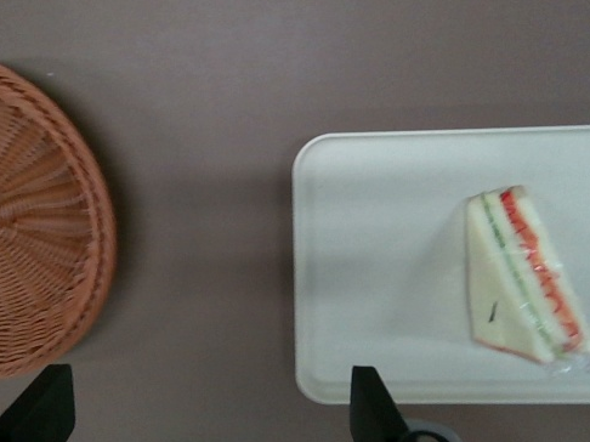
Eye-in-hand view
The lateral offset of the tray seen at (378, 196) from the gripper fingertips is 5.0 inches to the right.
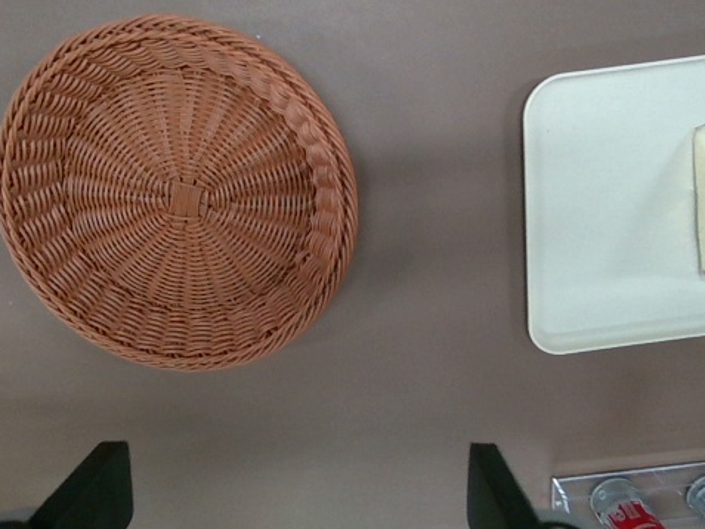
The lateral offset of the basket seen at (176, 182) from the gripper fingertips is 5.2 inches to the left.
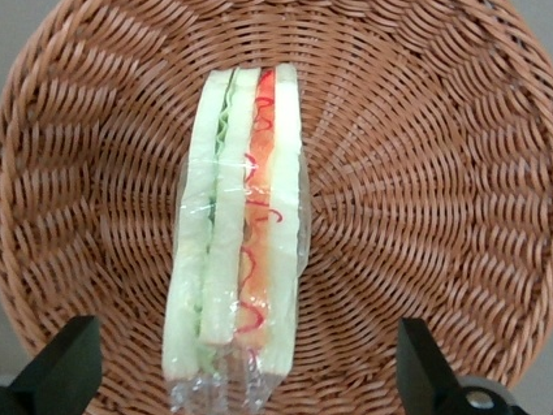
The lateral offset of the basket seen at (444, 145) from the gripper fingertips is 3.9 inches to the right.
